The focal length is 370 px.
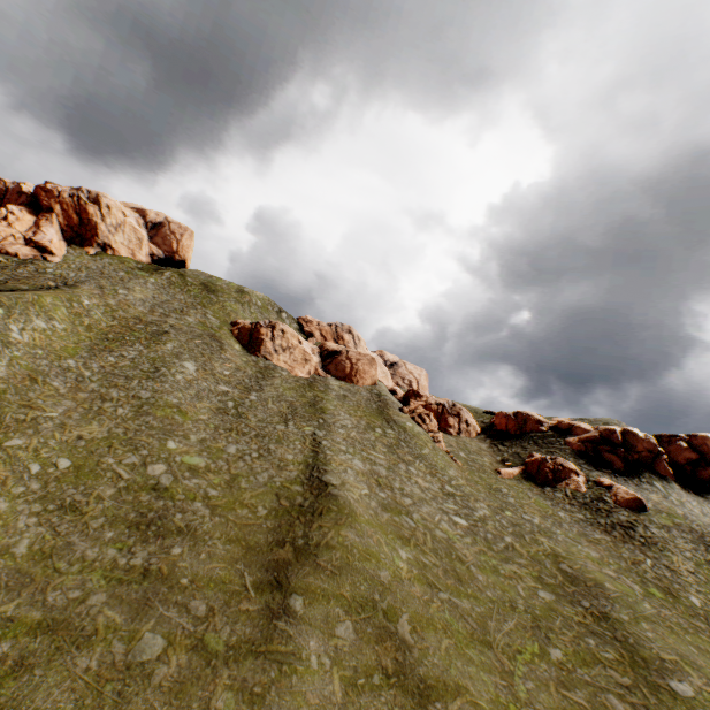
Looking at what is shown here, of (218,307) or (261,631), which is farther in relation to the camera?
(218,307)

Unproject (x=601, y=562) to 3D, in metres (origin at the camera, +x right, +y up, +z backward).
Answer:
(20.19, -17.02, -30.65)

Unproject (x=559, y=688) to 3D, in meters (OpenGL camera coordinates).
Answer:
(10.32, -16.84, -18.90)

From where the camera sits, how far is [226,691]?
14618 mm

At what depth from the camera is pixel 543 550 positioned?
3081 cm

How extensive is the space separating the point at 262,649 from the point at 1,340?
108ft

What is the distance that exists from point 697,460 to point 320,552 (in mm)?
55299

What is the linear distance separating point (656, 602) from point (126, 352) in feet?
171

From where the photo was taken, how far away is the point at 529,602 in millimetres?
24483

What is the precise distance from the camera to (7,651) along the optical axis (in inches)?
569

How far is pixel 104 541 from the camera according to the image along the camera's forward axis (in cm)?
2031

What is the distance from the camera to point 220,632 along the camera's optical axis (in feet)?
55.3

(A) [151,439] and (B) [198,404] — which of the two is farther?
(B) [198,404]

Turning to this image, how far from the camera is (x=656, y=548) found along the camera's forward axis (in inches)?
1328

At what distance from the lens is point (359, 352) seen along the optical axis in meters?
61.1

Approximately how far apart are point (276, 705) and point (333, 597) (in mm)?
5650

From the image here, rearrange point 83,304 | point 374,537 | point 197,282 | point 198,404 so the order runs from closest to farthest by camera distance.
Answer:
1. point 374,537
2. point 198,404
3. point 83,304
4. point 197,282

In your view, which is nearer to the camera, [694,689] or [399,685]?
[399,685]

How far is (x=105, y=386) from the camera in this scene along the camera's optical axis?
33.8 m

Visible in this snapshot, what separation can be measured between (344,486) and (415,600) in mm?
9560

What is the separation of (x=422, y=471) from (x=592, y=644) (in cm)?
1841

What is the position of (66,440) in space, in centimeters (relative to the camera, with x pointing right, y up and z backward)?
(-2093, -620, -2652)

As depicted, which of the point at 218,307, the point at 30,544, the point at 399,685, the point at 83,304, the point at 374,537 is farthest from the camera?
the point at 218,307
